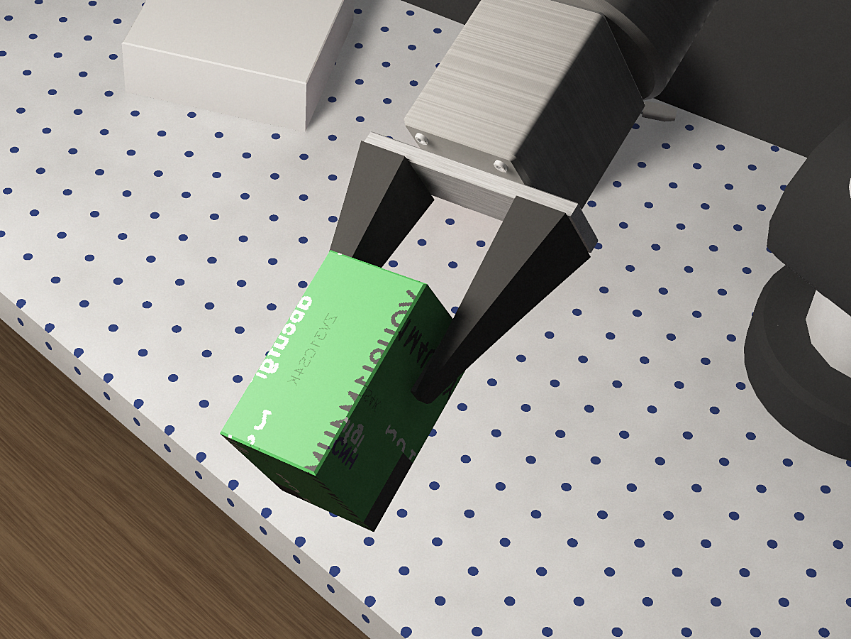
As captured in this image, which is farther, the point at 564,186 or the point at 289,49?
the point at 289,49

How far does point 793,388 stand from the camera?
90.6 centimetres

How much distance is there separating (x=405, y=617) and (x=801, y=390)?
0.783 ft

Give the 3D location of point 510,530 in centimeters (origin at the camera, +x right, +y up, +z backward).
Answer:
(4.3, -10.6, -87.5)

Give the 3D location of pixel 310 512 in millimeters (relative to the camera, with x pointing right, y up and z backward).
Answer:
(-58, -96, -874)

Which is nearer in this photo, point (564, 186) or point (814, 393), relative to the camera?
point (564, 186)

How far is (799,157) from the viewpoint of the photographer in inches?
42.07

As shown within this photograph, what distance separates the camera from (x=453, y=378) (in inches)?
22.83

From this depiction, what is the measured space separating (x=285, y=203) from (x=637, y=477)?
266 millimetres

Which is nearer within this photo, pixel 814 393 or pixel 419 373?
pixel 419 373

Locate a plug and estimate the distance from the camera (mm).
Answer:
(659, 111), 1078 mm

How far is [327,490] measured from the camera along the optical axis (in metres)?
0.561

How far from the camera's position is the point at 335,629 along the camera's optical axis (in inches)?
63.55

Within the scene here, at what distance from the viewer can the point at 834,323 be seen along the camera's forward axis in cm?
89.9

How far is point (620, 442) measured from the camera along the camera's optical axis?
0.916m

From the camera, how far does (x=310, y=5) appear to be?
42.05 inches

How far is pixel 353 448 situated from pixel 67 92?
1.853 ft

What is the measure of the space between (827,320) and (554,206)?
0.367m
